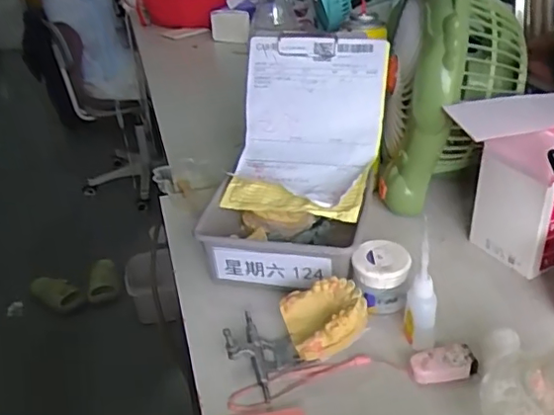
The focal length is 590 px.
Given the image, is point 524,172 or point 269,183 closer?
point 524,172

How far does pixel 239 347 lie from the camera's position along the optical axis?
464 millimetres

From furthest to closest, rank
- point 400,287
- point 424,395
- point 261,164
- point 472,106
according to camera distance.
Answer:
point 261,164
point 472,106
point 400,287
point 424,395

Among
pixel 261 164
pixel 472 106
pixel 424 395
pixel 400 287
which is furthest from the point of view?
pixel 261 164

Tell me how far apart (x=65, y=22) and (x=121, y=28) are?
38.2 cm

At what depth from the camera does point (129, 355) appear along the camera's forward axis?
1700mm

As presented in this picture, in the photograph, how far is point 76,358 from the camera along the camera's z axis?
1.81 meters

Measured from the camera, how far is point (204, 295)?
0.55 metres

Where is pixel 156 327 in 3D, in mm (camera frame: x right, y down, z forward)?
(-340, 340, 1656)

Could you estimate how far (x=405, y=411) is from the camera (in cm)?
42.4

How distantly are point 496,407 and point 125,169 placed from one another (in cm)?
207.7

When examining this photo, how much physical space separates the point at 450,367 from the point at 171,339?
1.29 m

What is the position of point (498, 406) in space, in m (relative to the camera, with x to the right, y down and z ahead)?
(0.141, 0.127, 0.373)

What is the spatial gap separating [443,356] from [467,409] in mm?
44

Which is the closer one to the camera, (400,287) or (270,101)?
(400,287)

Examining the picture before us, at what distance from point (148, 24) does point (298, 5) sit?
49.3 centimetres

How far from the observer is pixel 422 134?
0.58m

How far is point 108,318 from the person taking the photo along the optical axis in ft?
5.70

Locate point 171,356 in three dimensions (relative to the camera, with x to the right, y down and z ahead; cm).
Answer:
(-29.6, 41.9, 164.9)

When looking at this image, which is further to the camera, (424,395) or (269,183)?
(269,183)

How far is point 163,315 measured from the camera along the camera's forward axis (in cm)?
164.6

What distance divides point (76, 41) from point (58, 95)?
0.22 metres

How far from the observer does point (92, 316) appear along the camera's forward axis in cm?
176.8
